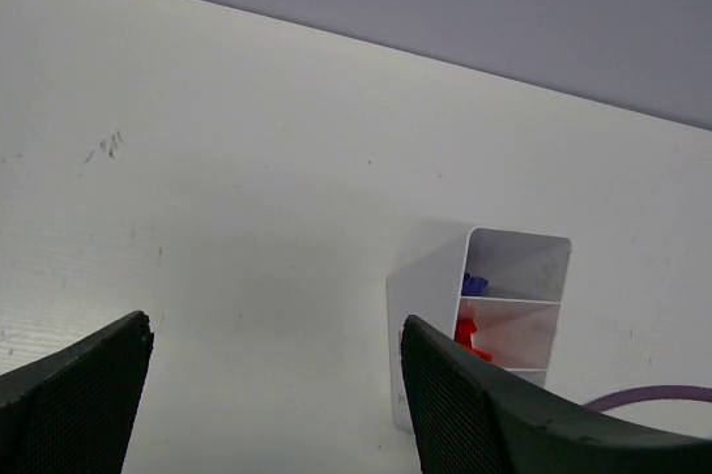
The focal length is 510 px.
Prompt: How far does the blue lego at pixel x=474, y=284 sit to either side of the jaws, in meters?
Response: Right: 0.159 m

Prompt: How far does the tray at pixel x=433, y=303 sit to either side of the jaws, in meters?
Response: Right: 0.113 m

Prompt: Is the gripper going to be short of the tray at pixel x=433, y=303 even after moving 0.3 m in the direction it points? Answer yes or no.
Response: No

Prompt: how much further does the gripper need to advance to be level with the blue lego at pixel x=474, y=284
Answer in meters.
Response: 0.183 m

